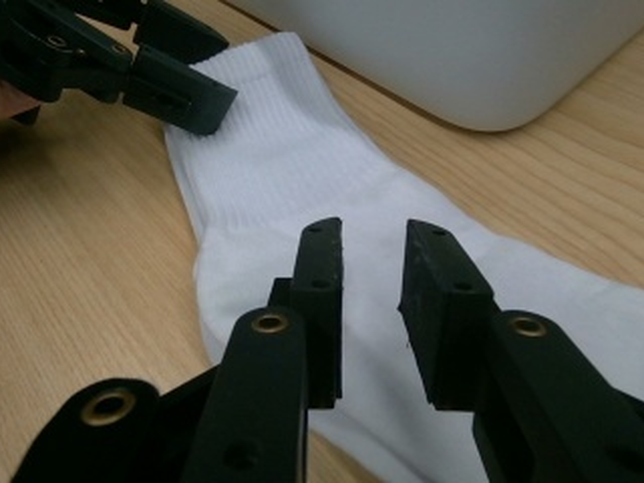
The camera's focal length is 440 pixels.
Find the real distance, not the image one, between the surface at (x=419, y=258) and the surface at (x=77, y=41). 14.1 centimeters
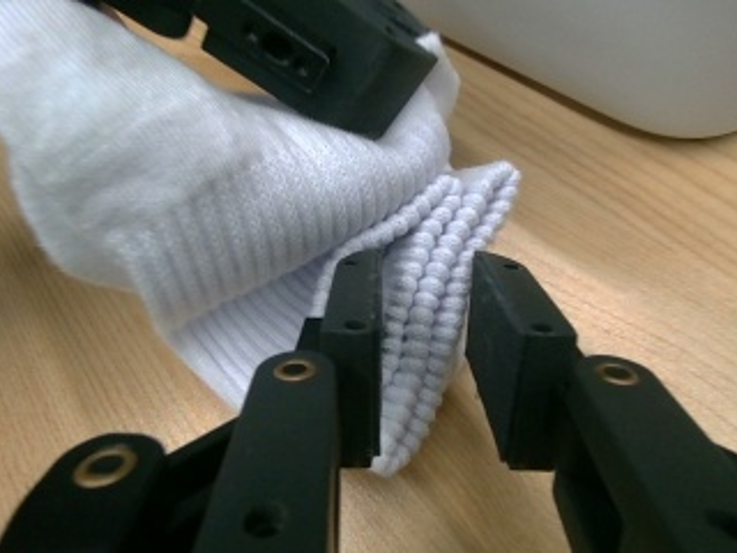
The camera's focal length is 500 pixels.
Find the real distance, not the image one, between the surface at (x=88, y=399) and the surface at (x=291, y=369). 10.4 centimeters
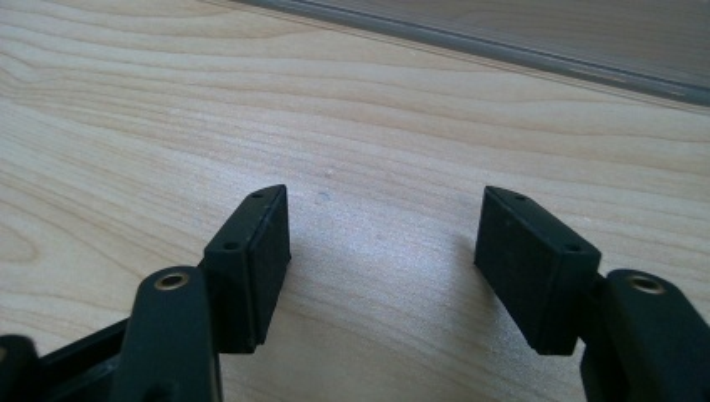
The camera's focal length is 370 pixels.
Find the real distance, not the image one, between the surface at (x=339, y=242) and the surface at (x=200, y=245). 4.4 centimeters
